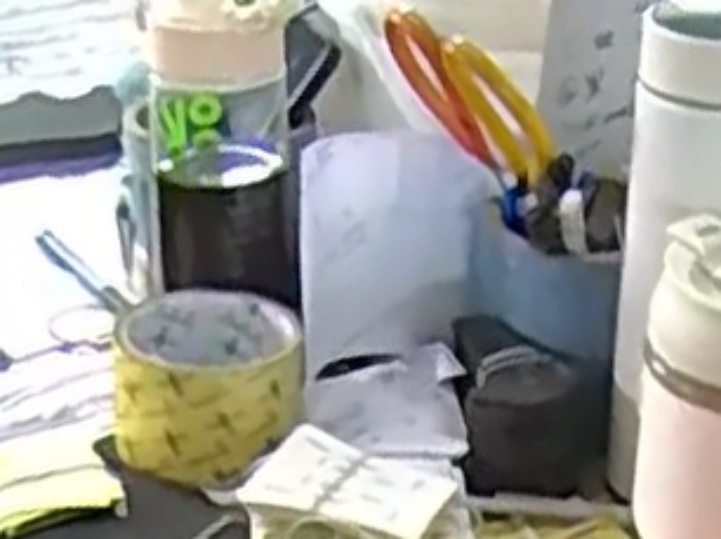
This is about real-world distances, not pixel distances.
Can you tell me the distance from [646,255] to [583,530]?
4.86 inches

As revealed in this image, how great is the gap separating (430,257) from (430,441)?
105mm

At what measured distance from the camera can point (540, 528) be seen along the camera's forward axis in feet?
2.217

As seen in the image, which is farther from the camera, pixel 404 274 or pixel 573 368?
pixel 404 274

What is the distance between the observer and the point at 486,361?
2.357 feet

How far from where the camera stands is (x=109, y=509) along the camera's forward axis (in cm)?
69.5

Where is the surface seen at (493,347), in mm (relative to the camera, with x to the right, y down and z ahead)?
(62, 36, 727)

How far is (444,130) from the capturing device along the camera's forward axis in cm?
73.8

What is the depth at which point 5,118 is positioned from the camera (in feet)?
3.713

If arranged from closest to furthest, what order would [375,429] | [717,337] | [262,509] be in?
[717,337] < [262,509] < [375,429]

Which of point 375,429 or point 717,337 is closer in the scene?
point 717,337

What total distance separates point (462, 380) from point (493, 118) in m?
0.122

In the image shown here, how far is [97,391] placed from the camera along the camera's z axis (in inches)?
32.25

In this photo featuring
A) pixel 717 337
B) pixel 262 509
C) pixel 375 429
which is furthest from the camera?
pixel 375 429

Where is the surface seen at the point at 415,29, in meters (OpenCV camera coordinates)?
(0.025, -0.108, 0.699)

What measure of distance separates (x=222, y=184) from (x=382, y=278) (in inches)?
3.73

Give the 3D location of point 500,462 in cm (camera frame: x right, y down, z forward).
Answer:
(6.1, 8.4, 68.2)

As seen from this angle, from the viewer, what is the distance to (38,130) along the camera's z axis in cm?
113.4

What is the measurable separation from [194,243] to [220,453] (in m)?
0.117

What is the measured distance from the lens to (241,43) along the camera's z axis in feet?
2.343

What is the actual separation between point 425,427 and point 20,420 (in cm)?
21.2

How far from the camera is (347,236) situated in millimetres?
764

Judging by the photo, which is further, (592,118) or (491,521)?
(592,118)
